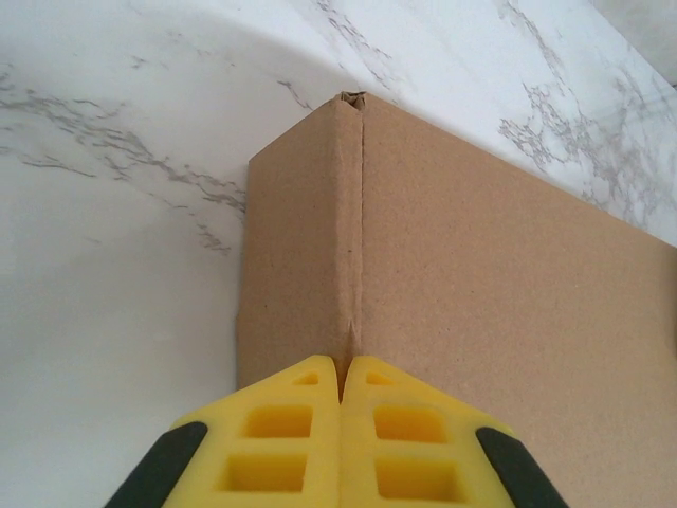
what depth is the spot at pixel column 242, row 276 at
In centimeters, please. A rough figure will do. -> Approximately 13 cm.
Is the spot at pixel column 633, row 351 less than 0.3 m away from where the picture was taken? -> Yes
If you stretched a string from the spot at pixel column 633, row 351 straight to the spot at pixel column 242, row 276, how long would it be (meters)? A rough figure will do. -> Estimated: 0.19 m.
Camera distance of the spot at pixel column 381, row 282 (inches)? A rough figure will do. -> Close to 4 in.
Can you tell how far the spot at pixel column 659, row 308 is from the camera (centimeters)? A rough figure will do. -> Maybe 23 cm.
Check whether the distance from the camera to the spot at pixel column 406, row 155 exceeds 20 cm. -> No
